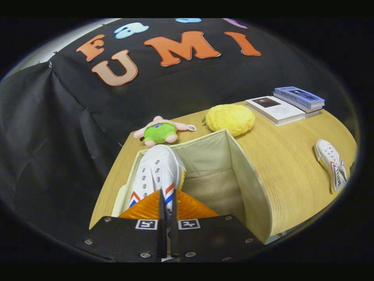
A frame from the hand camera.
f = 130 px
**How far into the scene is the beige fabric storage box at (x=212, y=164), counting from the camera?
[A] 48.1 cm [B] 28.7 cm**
B

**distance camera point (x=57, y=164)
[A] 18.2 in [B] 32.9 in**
A

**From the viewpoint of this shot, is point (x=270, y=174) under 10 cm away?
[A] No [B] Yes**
A

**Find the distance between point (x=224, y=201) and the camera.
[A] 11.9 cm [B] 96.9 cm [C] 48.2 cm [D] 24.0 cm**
D

